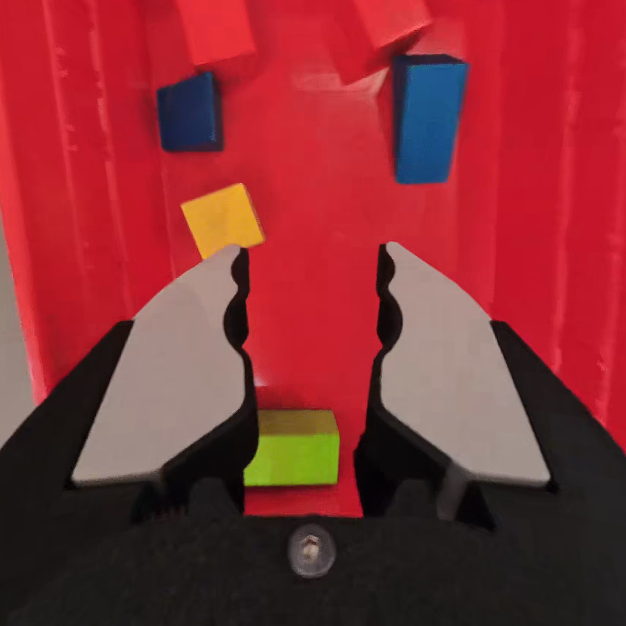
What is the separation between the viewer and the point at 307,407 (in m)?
0.243

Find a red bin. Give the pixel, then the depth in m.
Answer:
(609, 112), 0.143 m

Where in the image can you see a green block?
(295, 447)

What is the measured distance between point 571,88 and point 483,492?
177 mm

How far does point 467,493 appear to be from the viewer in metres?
0.065

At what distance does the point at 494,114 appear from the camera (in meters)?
0.203

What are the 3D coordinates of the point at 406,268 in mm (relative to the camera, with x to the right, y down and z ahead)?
(27, -13, 110)

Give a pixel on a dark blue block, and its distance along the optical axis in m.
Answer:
(188, 112), 0.175 m

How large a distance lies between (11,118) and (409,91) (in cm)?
15.8

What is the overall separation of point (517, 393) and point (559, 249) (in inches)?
5.28

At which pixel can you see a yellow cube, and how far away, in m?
(223, 218), 0.180 m

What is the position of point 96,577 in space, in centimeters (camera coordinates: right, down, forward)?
(-2.5, 3.1, 5.0)

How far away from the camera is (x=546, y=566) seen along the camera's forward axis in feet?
0.167

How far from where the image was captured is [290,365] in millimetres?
235

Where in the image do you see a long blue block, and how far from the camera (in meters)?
[427,122], 0.187 meters

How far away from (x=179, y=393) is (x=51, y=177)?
92 millimetres

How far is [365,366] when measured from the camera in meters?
0.239

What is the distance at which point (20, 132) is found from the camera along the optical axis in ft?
0.352

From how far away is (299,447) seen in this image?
21.5 cm
